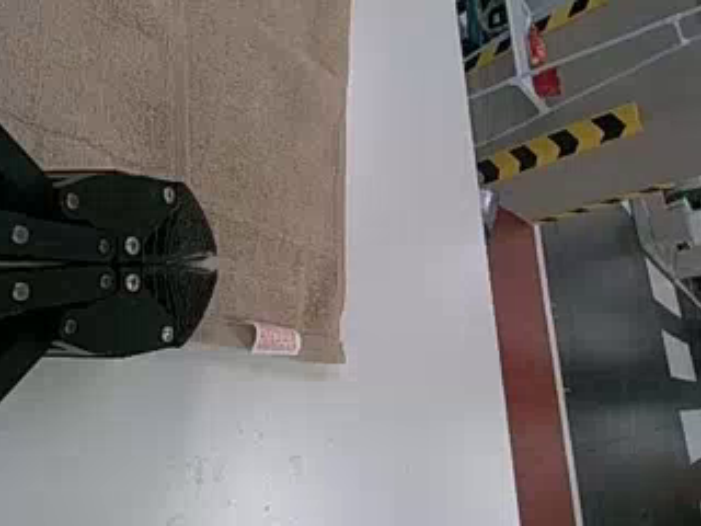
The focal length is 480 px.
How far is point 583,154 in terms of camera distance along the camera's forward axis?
84.22 inches

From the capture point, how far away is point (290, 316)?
274 millimetres

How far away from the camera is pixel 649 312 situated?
5.255 m

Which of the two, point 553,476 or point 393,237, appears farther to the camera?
point 553,476

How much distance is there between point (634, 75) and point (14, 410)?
225.1cm

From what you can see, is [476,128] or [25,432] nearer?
[25,432]

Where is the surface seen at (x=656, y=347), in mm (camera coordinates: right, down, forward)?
(3397, 938, 5086)

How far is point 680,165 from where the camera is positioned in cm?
219.7

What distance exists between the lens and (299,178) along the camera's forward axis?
303mm

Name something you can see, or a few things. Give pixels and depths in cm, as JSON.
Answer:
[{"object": "tag", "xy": [277, 338], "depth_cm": 24.9}]

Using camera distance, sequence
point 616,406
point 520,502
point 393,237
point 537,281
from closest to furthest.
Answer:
1. point 393,237
2. point 520,502
3. point 537,281
4. point 616,406

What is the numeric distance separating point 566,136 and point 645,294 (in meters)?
4.140

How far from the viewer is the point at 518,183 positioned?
2.394 metres

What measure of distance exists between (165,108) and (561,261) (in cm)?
337.3

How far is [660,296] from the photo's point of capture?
19.598ft

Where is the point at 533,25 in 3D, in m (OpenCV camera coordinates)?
(0.892, -1.160, 2.255)

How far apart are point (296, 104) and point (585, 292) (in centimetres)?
371.8

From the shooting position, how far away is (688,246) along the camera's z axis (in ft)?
22.507
